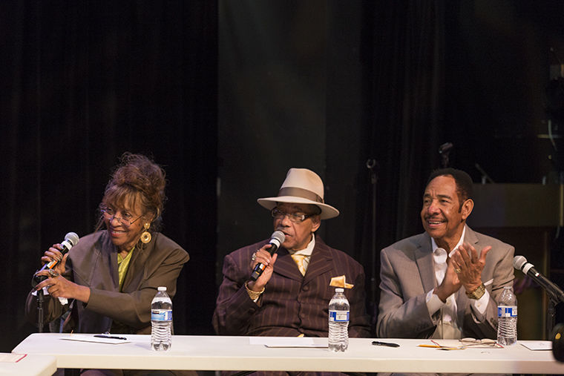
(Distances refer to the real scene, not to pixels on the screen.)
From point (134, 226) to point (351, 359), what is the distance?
2121 millimetres

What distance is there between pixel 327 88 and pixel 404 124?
795 mm

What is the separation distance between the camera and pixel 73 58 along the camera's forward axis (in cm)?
954

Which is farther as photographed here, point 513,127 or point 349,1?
point 513,127

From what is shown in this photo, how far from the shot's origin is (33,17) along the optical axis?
30.5 ft

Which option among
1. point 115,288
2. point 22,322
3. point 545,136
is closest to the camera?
point 115,288

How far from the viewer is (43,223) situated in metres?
9.53

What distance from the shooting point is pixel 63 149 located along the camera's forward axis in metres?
9.55

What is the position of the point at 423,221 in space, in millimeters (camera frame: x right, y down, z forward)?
(774, 183, 7586)

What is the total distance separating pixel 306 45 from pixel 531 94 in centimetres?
296

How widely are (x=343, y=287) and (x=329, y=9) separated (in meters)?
3.08

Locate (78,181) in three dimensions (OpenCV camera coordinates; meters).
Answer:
(-1.42, -0.05, 9.64)

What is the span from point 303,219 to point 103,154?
2.52 meters

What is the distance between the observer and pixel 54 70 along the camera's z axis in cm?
946

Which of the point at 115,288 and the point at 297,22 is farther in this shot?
the point at 297,22

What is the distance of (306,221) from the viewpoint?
25.7 feet

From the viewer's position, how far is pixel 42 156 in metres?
9.45

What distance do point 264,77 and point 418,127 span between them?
1264 millimetres

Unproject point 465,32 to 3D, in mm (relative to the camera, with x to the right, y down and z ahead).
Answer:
(1594, -1352, 12023)

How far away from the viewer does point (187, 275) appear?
1049cm

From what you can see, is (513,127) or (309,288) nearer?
(309,288)

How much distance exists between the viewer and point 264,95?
10266 mm

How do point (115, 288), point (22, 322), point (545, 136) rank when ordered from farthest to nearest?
point (545, 136) > point (22, 322) > point (115, 288)
